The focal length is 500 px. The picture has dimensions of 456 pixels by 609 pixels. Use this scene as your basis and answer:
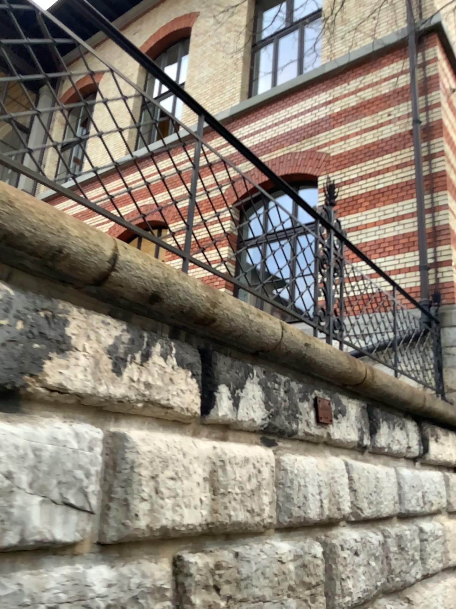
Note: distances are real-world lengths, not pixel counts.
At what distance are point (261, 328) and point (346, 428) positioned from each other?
1308 millimetres

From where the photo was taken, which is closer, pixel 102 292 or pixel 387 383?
pixel 102 292

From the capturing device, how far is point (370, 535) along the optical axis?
322 cm

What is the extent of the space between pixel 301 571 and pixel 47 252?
6.46ft

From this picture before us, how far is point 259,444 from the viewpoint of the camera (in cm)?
248

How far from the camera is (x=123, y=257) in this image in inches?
70.5

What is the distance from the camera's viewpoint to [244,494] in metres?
2.24

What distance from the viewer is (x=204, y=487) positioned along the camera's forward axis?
6.65 ft

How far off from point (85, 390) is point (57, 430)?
6.5 inches

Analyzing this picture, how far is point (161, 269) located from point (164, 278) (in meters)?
0.04

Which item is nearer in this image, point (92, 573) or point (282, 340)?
point (92, 573)

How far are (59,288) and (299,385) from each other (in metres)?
1.62

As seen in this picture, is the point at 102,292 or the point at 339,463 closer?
the point at 102,292

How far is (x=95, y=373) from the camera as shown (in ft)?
5.72

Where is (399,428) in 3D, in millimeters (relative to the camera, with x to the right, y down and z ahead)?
(1396, 1055, 4062)

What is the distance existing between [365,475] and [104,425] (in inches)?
86.4

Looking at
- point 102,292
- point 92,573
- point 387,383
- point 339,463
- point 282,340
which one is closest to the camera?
point 92,573

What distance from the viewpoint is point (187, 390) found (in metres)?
2.11

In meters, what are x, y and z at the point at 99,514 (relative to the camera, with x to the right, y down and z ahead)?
(-0.42, 0.70, 1.63)

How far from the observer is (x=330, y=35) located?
3.79 m

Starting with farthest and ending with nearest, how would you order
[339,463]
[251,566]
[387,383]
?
[387,383] > [339,463] > [251,566]

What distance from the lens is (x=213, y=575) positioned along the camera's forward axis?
1.97 m

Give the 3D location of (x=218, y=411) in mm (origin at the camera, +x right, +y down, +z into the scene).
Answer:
(-39, 516, 2277)
